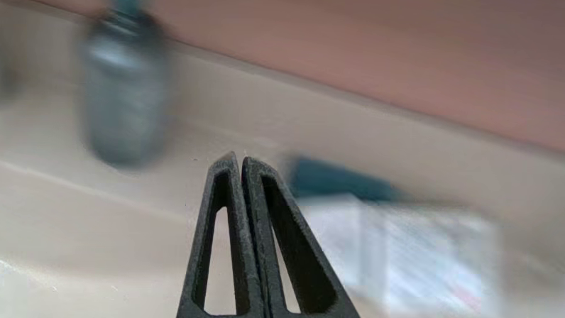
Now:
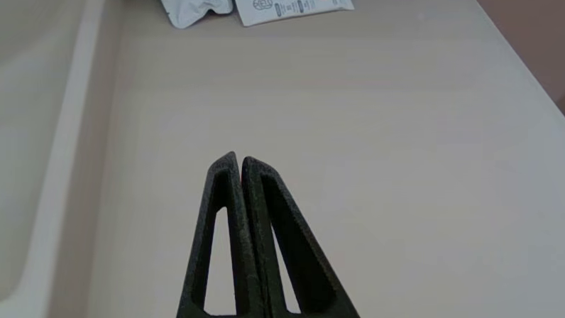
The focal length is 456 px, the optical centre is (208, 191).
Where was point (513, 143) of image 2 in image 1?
out of view
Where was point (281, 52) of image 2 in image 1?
out of view
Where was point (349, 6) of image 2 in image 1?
out of view
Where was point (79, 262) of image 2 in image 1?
out of view
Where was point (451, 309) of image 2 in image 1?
out of view
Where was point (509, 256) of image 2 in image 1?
out of view
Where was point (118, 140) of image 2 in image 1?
out of view
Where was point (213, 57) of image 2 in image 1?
out of view
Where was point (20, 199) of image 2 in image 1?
out of view
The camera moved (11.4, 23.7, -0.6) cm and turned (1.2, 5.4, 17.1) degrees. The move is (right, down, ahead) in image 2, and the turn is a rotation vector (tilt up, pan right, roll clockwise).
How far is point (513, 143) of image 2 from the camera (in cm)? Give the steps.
Match in image 1: out of view, so can't triangulate
Depth ≈ 34.1 cm
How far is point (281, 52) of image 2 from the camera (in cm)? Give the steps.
Match in image 1: out of view, so can't triangulate
Depth ≈ 40.4 cm
